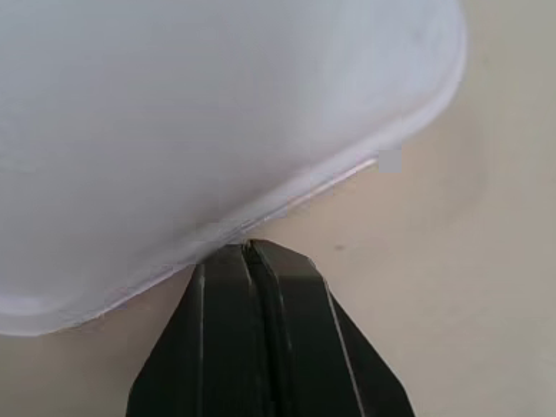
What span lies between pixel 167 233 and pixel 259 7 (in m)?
0.042

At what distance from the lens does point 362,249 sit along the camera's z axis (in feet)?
0.343

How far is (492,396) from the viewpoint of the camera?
0.328 feet

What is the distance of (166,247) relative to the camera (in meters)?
0.088

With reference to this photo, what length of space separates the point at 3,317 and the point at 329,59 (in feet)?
0.226

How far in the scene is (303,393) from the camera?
0.058 metres

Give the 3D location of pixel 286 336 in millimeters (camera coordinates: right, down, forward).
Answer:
(1, 15, 64)

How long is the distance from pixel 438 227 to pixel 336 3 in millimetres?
44

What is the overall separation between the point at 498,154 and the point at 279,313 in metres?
0.066

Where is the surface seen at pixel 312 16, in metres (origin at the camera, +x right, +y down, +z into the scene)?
(0.006, -0.033, 0.100)

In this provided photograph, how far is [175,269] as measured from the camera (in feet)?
0.289

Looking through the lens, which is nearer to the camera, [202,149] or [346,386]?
[346,386]

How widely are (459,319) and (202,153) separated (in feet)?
0.179

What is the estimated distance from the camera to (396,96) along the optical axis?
0.102m

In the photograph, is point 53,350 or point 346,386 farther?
point 53,350

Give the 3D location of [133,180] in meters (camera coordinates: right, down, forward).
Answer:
(-0.023, -0.004, 0.089)

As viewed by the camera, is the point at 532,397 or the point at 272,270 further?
the point at 532,397

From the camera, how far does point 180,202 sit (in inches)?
3.52

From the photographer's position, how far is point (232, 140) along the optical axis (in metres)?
0.093

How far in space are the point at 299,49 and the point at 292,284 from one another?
0.046 m

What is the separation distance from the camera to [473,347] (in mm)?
102
